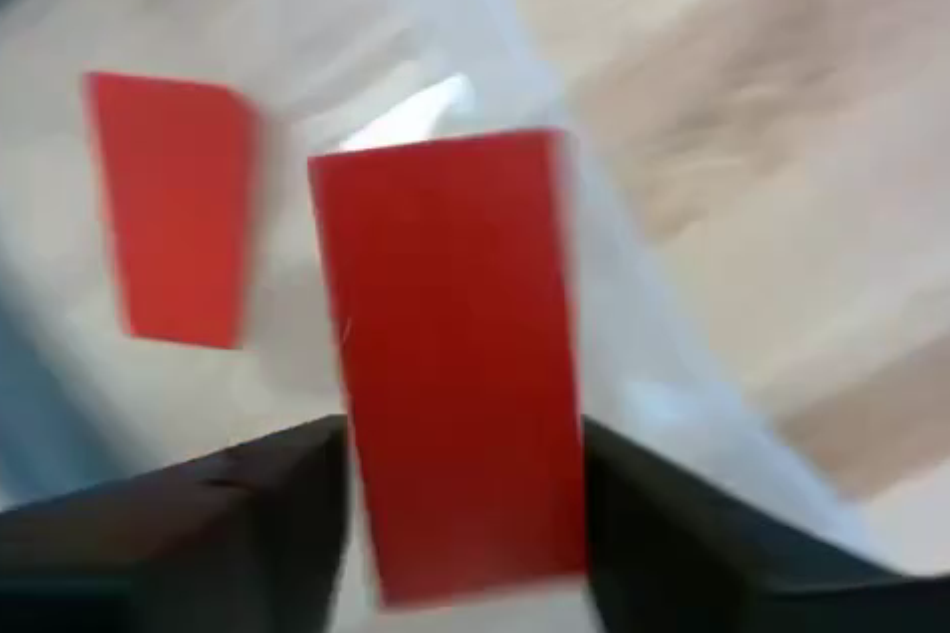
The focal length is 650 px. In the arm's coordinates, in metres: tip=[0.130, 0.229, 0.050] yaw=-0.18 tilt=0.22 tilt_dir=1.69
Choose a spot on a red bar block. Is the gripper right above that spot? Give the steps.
Red bar block: at (444, 326)
Spot straight below the gripper: (454, 445)
Error right in the picture ≈ -0.002 m
Error up in the picture ≈ 0.023 m
Picture right, in the arm's axes = (cos(yaw), sin(yaw)) = (cos(-0.18), sin(-0.18)) = (0.984, -0.179)
Picture up, in the arm's axes = (-sin(yaw), cos(yaw)) = (0.179, 0.984)
Move = error right · picture right + error up · picture up = -0.002 · (0.984, -0.179) + 0.023 · (0.179, 0.984) = (0.002, 0.023) m
Goal = tip + move = (0.130, 0.229) + (0.002, 0.023) = (0.132, 0.252) m
Distance to move = √(0.002² + 0.023²) = 0.023 m
Lined up (within 0.02 m)? 0.023 ≥ 0.02, so no
